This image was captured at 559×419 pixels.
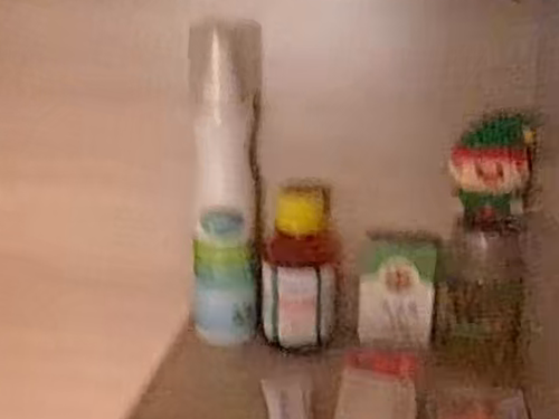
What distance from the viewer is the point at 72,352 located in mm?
823

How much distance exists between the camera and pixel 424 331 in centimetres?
51.2

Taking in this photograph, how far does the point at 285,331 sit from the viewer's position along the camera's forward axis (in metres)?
0.513

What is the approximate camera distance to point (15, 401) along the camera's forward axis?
0.798m

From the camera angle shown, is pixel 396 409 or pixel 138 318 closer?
pixel 396 409

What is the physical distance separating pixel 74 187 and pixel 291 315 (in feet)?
1.133

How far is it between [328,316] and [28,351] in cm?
39.5

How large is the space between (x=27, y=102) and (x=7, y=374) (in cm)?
26.4

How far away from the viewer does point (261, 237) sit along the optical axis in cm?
53.3

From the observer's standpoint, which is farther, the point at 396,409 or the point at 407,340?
the point at 407,340

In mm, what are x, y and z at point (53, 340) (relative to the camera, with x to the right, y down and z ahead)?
(-223, 129, 809)

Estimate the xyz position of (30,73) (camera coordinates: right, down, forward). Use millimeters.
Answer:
(-219, -120, 724)

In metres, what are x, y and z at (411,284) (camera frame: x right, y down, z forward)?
(0.083, 0.047, 0.503)

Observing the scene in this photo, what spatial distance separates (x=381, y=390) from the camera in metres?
0.420

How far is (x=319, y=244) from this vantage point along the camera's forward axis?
1.671 ft

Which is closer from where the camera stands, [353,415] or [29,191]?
[353,415]

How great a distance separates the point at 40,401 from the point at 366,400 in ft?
1.631

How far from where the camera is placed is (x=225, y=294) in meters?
0.520

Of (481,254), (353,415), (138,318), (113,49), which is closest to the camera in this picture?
(353,415)

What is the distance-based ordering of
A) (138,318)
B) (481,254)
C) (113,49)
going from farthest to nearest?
(138,318) → (113,49) → (481,254)

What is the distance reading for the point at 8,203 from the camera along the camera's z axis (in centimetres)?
75.3

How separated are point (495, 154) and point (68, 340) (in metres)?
0.513
